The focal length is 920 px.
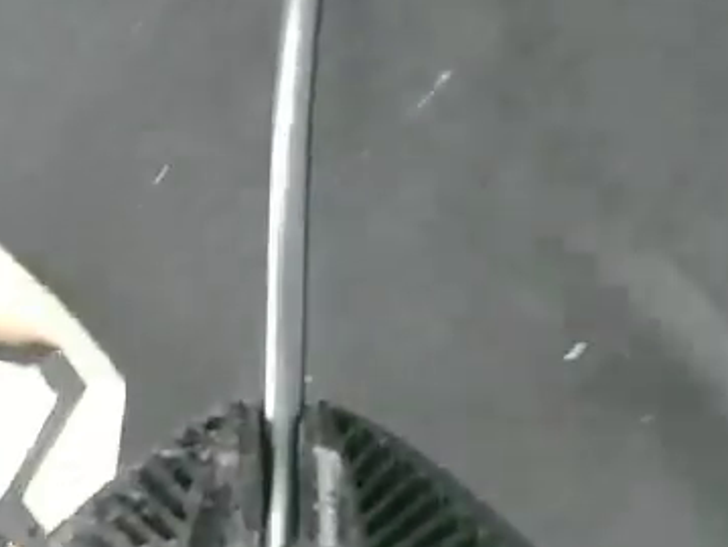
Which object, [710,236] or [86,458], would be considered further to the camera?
[86,458]

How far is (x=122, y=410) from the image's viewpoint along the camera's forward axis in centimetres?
21.1

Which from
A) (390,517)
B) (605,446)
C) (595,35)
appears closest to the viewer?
(390,517)

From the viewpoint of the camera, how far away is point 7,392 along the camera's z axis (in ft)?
0.711

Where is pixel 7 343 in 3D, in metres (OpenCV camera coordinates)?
(-0.083, 0.016, 0.210)

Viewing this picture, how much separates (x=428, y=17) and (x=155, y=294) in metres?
0.083

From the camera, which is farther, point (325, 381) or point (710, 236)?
point (325, 381)

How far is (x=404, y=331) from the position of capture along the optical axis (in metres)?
0.182

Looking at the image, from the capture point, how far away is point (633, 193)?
15.8 centimetres

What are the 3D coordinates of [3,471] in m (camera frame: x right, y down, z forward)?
(-0.092, 0.050, 0.230)

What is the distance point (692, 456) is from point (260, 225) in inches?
3.72

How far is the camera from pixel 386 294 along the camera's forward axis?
0.179m

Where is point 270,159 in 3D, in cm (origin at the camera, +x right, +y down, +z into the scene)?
(-1.7, -2.1, 17.1)

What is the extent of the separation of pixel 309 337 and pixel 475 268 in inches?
1.51

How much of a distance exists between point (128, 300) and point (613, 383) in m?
0.101

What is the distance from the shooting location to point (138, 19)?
164 millimetres

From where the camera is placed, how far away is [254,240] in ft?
0.591

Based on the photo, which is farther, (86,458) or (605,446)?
(86,458)

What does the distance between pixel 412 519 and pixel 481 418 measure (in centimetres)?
8.6

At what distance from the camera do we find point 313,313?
185mm

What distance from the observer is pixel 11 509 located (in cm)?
23.7

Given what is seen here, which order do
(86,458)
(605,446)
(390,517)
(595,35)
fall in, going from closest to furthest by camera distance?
(390,517)
(595,35)
(605,446)
(86,458)
